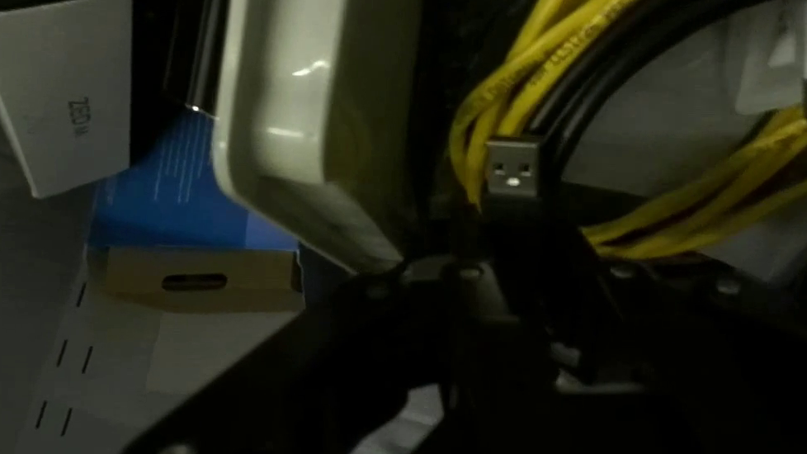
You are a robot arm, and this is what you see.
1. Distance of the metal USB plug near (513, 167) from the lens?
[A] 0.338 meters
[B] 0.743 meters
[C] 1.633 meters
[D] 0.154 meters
D
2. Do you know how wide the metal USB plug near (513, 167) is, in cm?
1.3 centimeters
